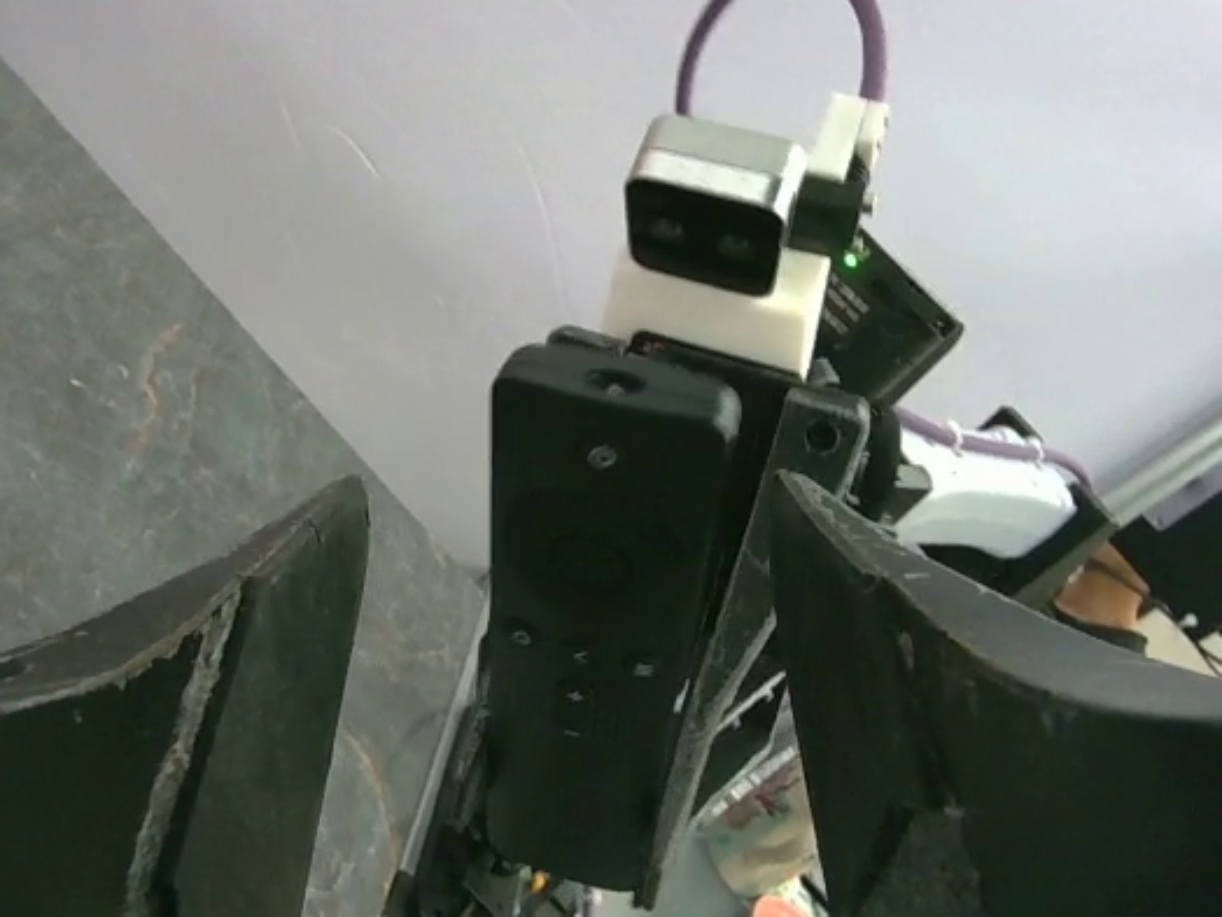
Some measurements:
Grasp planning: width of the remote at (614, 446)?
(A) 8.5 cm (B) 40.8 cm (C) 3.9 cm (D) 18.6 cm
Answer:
(C)
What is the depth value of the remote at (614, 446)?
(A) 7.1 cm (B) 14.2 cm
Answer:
(B)
